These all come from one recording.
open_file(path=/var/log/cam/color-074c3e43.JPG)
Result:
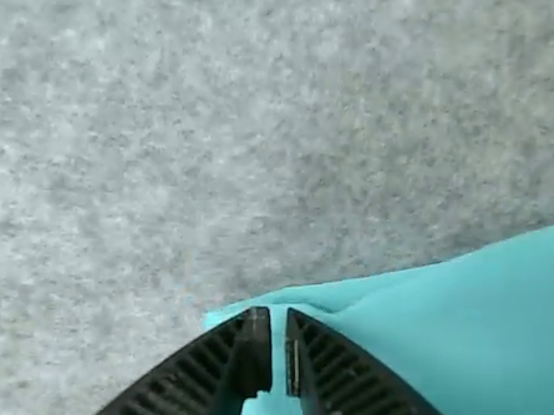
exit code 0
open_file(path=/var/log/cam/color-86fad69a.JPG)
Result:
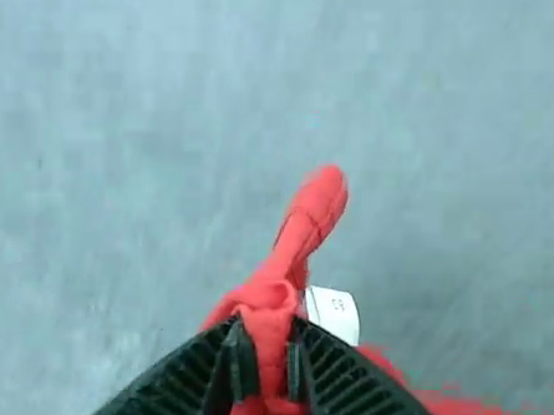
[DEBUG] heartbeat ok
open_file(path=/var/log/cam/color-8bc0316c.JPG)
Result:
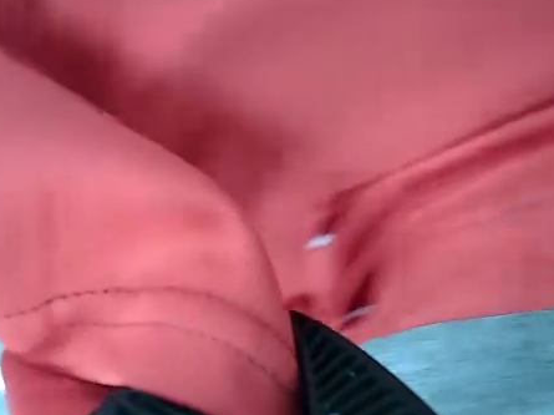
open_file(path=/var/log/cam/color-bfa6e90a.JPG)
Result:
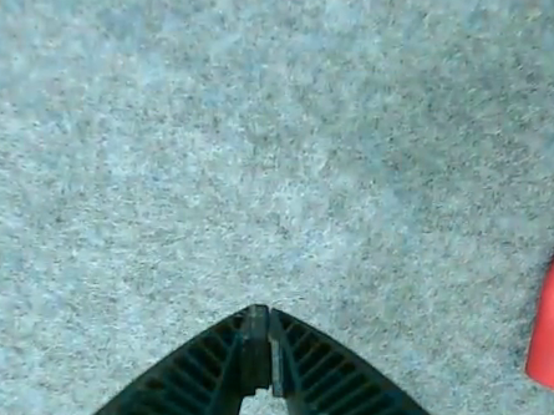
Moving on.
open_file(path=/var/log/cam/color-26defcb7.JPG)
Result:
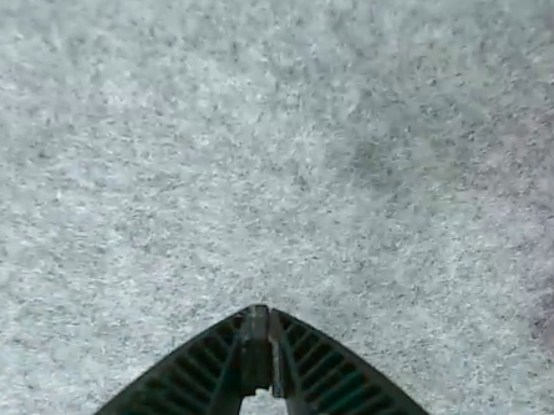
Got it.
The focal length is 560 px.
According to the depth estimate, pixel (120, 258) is 17.1 cm from the camera.
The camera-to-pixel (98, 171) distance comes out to 15.7 cm.
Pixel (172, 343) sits 18.8 cm from the camera.
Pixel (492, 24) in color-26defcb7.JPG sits 14.0 cm from the camera.
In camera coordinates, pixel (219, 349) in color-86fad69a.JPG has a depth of 11.7 cm.
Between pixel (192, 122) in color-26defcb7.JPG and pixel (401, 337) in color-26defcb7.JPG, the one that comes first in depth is pixel (192, 122) in color-26defcb7.JPG.
